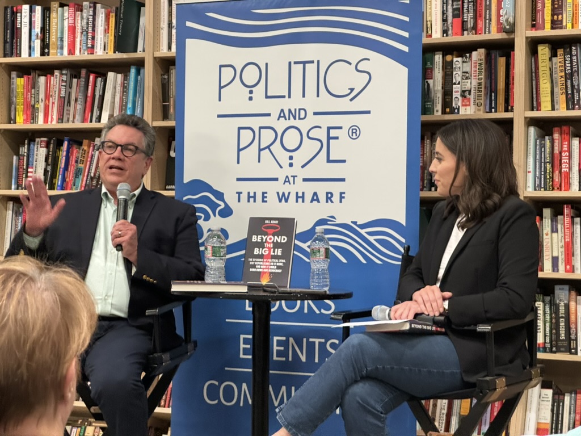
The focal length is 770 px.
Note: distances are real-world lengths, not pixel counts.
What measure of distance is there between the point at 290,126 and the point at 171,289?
90cm

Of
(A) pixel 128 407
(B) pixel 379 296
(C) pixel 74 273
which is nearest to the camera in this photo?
(C) pixel 74 273

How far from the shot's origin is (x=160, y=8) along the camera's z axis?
3.98 m

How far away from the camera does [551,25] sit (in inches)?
136

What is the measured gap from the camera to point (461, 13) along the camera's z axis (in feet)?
11.8

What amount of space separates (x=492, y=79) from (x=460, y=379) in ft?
5.32

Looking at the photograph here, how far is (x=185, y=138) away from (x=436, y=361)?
1.56 m

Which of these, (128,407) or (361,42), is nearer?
(128,407)

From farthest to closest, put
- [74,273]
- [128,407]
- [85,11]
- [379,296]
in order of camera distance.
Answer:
[85,11] → [379,296] → [128,407] → [74,273]

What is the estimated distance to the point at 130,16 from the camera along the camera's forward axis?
13.1 ft

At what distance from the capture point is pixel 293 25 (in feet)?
10.7

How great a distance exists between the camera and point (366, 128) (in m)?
3.15

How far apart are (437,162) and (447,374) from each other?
79cm

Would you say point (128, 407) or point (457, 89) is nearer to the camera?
point (128, 407)

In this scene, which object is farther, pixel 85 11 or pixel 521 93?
pixel 85 11

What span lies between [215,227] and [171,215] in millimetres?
273

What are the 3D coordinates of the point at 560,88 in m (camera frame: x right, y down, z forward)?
(1.22, -0.58, 3.47)

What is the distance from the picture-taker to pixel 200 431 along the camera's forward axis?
3342 mm

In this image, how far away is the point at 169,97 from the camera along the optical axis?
3.98m

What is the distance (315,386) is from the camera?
97.4 inches

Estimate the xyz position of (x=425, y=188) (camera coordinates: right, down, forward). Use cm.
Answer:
(65, -14, 369)

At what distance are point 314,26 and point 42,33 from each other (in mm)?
1780

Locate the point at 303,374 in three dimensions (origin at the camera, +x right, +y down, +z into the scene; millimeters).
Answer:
(56, 654, 3207)
